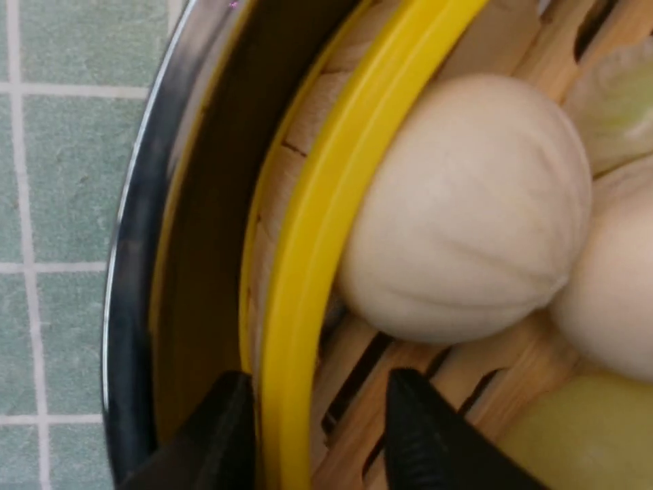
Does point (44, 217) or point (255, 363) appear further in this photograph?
point (44, 217)

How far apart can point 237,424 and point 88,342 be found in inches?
3.86

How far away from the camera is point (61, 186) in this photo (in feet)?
0.541

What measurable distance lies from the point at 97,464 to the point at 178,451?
4.60 inches

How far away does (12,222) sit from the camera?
0.542 ft

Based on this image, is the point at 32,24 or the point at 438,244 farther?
the point at 32,24

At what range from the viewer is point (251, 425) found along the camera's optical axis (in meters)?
0.104

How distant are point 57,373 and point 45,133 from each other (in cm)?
6.8

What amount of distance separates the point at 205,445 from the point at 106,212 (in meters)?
0.100

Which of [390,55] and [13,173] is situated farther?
[13,173]

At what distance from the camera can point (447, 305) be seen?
10.1cm

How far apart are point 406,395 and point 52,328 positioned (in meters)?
0.115

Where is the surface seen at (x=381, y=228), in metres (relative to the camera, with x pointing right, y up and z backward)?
(0.008, 0.003, -0.095)

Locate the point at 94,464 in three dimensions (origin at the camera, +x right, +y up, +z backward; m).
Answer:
(-0.070, -0.066, -0.183)

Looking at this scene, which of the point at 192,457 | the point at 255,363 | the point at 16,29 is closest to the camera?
the point at 192,457

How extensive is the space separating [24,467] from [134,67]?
0.121m

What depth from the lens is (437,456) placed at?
0.085 m

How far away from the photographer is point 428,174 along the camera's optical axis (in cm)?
9.4

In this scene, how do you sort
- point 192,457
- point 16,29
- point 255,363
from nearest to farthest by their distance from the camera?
point 192,457 < point 255,363 < point 16,29

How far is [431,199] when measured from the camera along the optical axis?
0.094 m

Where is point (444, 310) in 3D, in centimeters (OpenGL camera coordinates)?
(1.9, -1.1, -10.2)

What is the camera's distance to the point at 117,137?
6.46 inches

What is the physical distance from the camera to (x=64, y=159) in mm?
164
